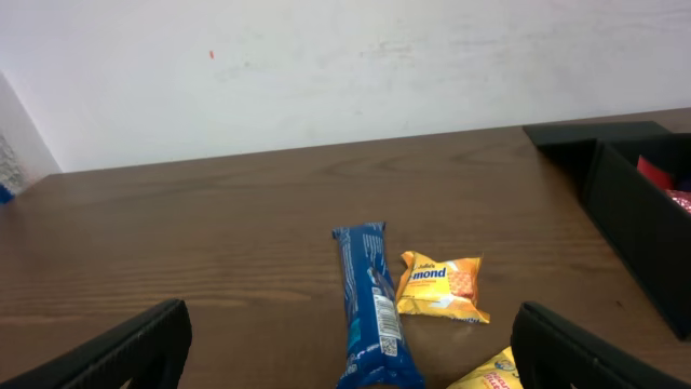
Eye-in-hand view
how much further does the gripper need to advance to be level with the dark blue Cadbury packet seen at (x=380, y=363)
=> 82 mm ahead.
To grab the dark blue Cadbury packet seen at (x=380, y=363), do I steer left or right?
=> That's right.
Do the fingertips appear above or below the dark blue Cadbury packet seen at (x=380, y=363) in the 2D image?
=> The fingertips appear above the dark blue Cadbury packet seen at (x=380, y=363) in the 2D image.
